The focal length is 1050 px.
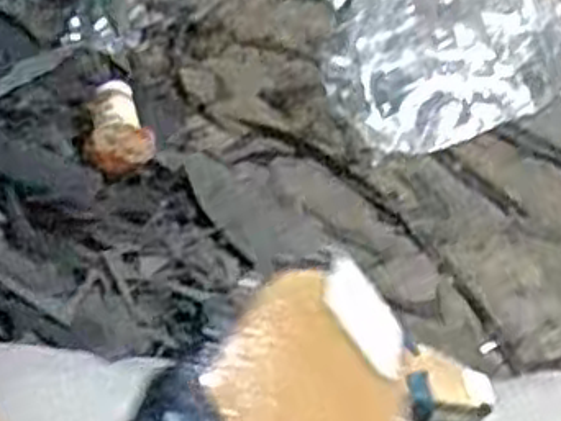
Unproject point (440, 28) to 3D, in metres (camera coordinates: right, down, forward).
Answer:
(0.202, -0.230, 1.342)

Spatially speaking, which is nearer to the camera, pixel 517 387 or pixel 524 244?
pixel 517 387

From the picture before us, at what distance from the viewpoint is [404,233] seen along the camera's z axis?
1.12m

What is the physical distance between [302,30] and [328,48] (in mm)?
79

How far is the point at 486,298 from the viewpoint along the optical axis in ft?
3.50

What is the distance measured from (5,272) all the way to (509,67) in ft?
2.41

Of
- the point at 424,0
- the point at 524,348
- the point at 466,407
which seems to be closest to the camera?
the point at 466,407

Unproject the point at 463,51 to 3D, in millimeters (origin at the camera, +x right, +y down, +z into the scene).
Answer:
(232, -202, 1347)

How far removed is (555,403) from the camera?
3.229 ft

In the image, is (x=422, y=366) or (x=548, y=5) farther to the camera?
(x=548, y=5)

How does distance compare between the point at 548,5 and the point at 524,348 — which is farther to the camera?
the point at 548,5

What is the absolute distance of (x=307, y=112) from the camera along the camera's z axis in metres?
1.26

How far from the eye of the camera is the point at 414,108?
126.3 centimetres

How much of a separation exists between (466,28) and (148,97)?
0.43m

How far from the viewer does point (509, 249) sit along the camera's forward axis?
1.12 meters

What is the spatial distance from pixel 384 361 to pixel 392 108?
0.96 meters

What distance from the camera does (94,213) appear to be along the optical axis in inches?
39.34

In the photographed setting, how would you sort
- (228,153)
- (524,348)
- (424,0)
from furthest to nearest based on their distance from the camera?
1. (424,0)
2. (228,153)
3. (524,348)

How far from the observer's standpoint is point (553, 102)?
4.411 ft

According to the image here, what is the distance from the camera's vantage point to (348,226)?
1.11 m

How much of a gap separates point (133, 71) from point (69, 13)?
140mm

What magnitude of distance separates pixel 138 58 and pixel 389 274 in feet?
1.43

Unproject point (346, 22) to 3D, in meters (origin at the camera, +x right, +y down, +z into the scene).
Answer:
(0.087, -0.248, 1.395)
